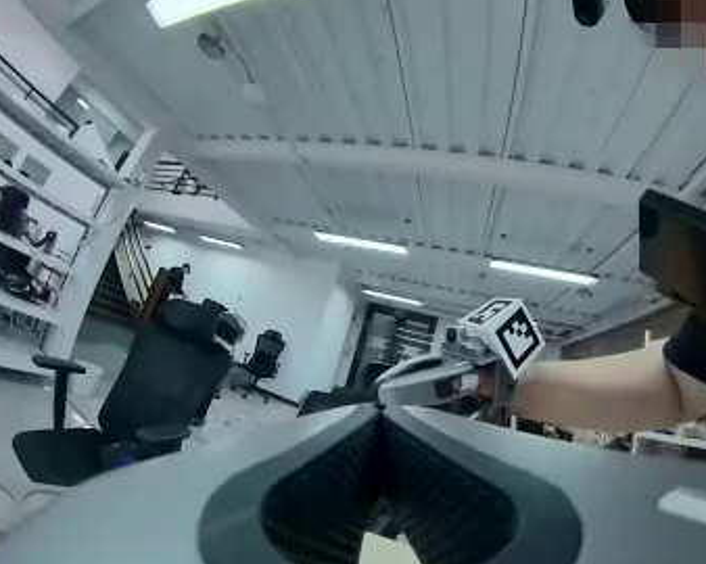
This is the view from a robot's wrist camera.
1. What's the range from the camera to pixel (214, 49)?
~149.7 centimetres
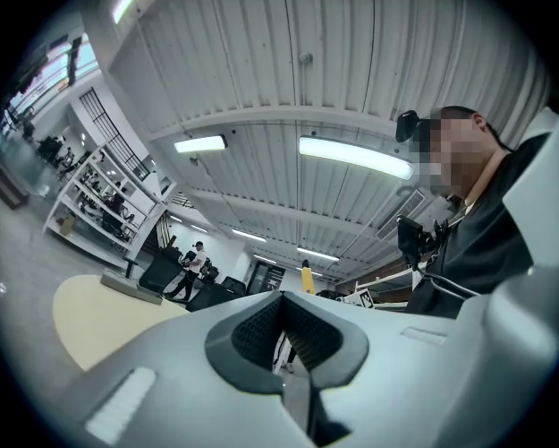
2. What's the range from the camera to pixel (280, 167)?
~204.9 centimetres
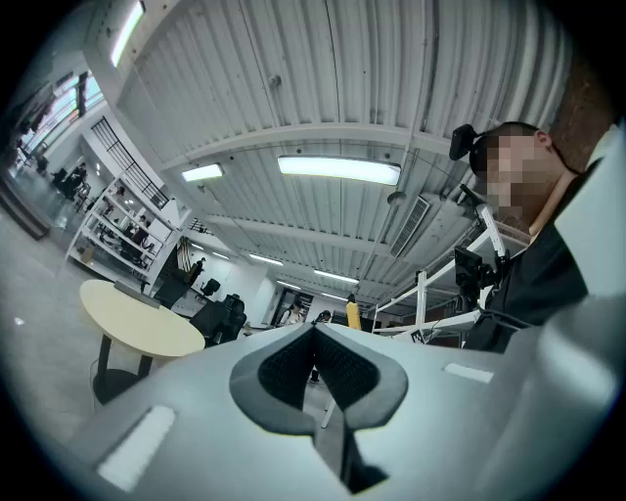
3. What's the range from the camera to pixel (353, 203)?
~202.2 centimetres
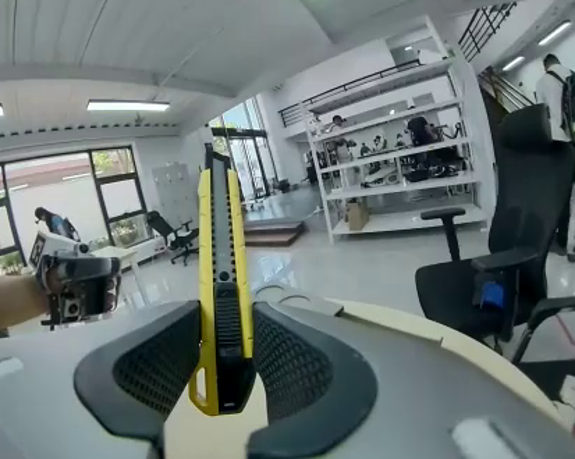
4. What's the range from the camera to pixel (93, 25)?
~76.3 centimetres
